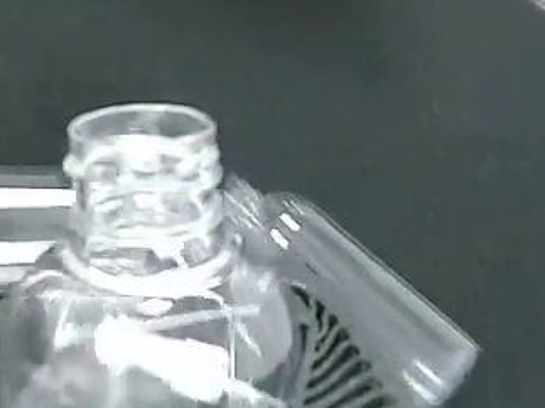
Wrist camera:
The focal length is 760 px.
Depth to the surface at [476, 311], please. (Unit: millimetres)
about 335 mm
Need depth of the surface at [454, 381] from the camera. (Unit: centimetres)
about 31.7 cm
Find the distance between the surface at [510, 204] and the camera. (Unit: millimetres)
about 362 mm
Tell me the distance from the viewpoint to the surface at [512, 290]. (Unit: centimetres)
about 34.4 cm
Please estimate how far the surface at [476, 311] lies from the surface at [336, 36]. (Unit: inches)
about 5.6 in
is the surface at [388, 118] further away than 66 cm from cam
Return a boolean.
false
